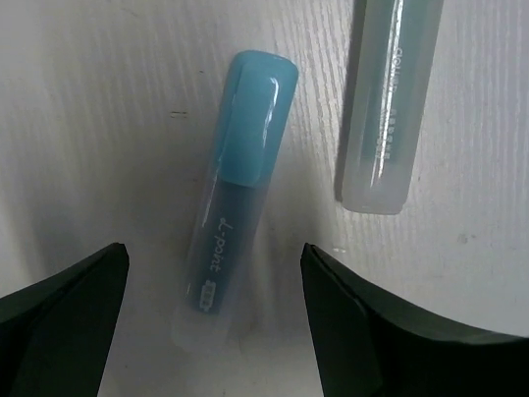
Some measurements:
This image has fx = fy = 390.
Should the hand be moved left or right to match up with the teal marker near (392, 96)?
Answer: Right.
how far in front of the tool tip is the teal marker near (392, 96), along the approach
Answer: ~2.8 cm.
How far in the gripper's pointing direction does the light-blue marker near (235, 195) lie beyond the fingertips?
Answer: ~1.1 cm.
